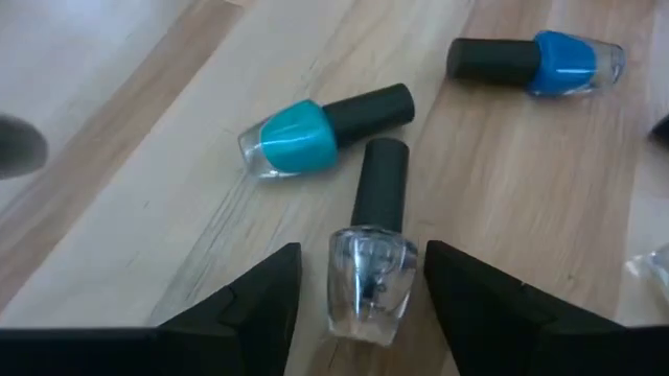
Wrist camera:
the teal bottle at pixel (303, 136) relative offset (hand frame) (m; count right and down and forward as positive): [-0.021, -0.034, +0.015]
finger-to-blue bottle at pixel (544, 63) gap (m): 0.097
